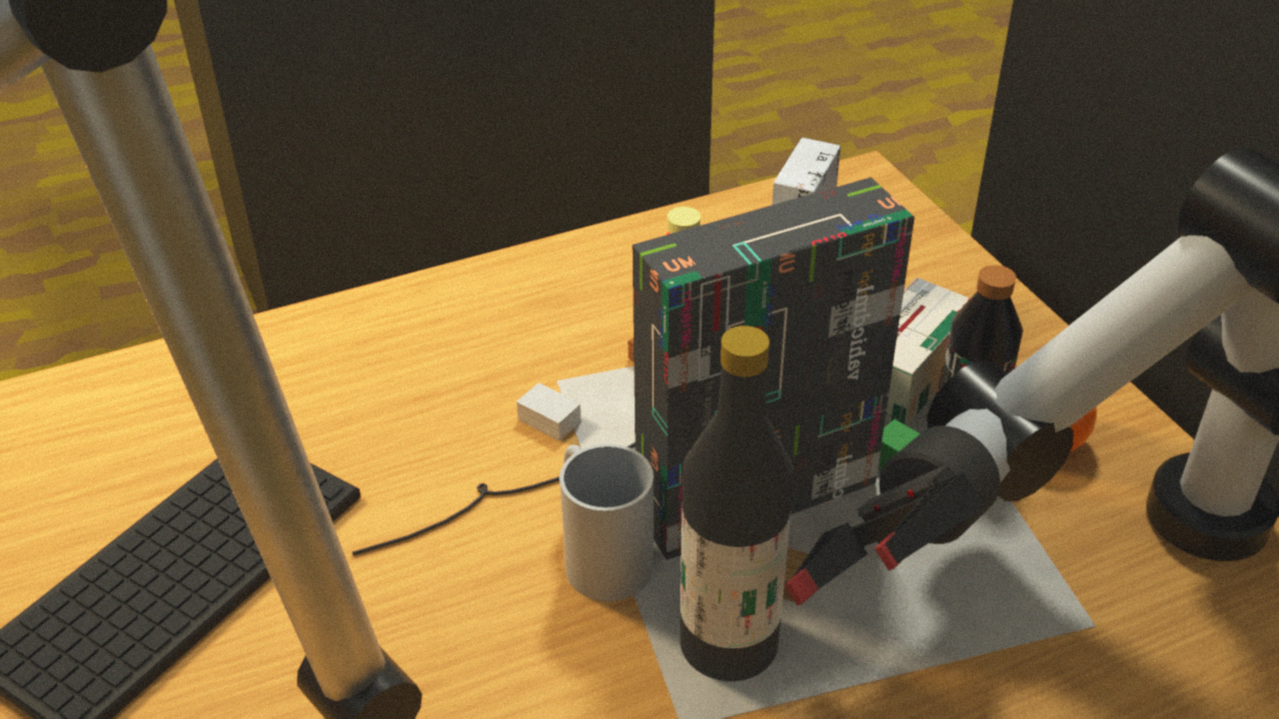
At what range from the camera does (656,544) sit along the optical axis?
1.144 metres

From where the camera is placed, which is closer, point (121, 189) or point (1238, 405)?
point (121, 189)

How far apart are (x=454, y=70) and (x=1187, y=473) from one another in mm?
1572

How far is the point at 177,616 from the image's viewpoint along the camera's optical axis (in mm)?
1072

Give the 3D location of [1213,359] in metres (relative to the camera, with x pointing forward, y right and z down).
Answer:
(1.046, 0.433, 0.000)

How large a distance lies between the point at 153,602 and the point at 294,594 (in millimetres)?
348

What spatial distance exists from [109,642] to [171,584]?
0.211ft

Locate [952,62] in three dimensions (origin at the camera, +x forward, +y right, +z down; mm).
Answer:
(3562, 805, -764)

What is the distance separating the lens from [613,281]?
142.2cm

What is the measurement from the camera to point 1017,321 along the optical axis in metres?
1.151

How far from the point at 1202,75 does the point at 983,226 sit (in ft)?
1.445

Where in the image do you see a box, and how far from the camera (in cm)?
[810,318], 103.2 cm

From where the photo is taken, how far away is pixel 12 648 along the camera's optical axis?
1.053m

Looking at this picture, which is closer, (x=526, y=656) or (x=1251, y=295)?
(x=1251, y=295)

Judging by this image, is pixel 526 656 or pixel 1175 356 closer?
pixel 526 656

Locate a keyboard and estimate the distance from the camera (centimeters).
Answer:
(140,602), 108.3 centimeters

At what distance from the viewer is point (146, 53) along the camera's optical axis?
1.853 ft

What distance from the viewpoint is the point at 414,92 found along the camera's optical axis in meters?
2.365

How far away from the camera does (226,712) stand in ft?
3.362
